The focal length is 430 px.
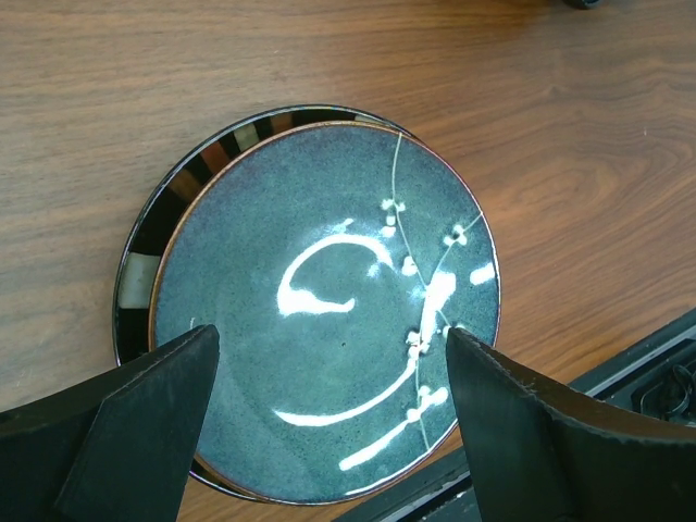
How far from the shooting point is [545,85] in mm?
332

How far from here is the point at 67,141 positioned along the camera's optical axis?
0.195 m

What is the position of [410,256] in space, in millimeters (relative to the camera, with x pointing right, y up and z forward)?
(35, 5, 266)

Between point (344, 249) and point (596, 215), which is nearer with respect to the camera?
point (344, 249)

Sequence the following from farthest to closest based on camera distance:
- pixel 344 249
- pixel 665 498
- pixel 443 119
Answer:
pixel 443 119 → pixel 344 249 → pixel 665 498

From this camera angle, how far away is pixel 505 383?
0.092 meters

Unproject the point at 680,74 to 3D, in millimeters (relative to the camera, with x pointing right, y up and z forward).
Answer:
(323, 189, 417)

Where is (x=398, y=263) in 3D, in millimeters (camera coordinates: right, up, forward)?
(27, 1, 263)

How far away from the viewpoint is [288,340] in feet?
0.770

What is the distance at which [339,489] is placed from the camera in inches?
9.44

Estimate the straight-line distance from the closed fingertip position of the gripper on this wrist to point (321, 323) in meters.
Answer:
0.096

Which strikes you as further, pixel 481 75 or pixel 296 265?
pixel 481 75

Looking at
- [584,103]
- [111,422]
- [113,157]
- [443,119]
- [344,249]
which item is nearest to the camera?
[111,422]

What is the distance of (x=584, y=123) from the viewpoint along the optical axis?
358 mm

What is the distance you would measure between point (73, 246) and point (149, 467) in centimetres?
14.6

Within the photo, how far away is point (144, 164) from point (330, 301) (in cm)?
12.1

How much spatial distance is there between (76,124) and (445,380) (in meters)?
0.250

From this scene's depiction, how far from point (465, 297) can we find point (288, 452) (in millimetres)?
145

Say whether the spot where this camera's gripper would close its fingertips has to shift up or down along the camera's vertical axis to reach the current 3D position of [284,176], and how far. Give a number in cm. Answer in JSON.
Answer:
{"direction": "up", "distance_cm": 6.9}

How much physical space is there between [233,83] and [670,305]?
1.596 ft

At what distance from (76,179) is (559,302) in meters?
0.360

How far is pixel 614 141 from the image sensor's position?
1.246 feet

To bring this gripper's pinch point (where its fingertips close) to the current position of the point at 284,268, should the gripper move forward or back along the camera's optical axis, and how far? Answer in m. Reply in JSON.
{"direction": "forward", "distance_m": 0.081}

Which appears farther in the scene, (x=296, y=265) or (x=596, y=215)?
(x=596, y=215)

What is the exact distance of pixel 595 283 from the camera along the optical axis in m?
0.388

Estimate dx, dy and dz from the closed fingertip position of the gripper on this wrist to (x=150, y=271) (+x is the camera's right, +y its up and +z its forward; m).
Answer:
(-0.086, 0.021, 0.046)

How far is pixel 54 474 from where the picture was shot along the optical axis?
66 millimetres
